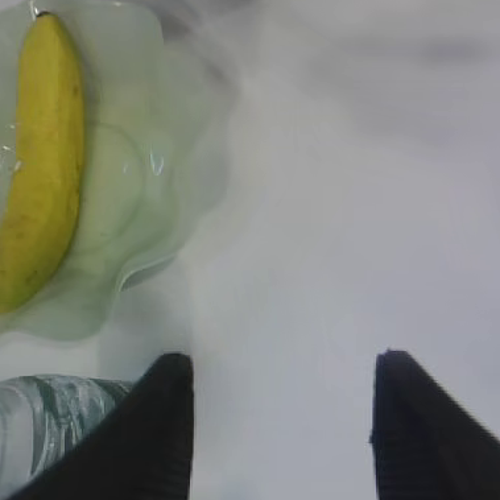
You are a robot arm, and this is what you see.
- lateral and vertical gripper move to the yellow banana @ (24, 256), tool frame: left by 143 millimeters / down by 75 millimeters
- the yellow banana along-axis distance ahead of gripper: 237 millimeters
